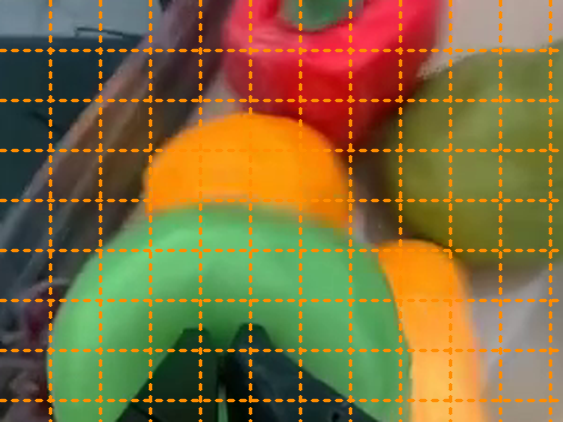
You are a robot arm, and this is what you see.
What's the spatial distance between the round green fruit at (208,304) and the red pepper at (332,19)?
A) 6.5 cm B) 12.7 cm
B) 12.7 cm
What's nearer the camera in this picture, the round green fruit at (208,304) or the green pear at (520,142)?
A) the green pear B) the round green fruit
B) the round green fruit
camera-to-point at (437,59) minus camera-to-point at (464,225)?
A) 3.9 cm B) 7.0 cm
B) 7.0 cm
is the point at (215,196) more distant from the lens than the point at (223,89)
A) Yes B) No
B) No
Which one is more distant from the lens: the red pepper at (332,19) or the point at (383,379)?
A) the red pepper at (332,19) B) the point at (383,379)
A) the red pepper at (332,19)
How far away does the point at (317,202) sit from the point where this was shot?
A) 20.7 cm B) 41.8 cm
A) 20.7 cm
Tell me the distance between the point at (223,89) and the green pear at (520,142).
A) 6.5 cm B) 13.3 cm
B) 13.3 cm
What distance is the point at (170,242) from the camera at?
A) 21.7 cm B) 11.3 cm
B) 11.3 cm
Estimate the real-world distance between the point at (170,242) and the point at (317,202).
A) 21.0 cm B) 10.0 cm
B) 10.0 cm
